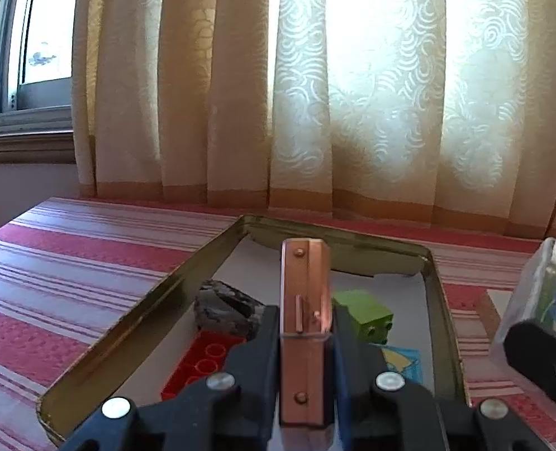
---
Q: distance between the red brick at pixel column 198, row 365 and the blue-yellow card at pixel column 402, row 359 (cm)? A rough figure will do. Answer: Around 12 cm
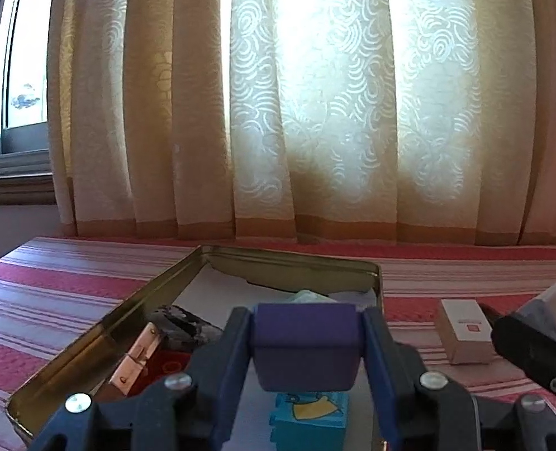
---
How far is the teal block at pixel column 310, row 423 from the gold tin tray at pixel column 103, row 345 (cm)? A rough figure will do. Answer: Around 16 cm
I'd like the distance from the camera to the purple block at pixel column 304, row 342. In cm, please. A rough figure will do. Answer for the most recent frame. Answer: Around 10 cm
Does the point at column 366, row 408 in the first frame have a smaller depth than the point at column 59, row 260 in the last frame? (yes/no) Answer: Yes
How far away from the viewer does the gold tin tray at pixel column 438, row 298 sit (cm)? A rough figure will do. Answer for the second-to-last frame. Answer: Around 24 cm
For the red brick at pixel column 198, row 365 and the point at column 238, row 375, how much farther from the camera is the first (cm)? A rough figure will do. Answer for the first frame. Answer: Around 10 cm
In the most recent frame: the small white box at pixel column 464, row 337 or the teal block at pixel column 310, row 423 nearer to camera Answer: The teal block
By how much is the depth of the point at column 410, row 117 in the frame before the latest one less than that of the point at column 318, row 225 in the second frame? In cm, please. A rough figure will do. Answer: 11 cm
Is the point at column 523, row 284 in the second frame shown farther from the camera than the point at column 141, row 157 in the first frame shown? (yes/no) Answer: No
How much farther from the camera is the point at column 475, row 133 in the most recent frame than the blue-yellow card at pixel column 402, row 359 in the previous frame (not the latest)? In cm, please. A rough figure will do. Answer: 27 cm
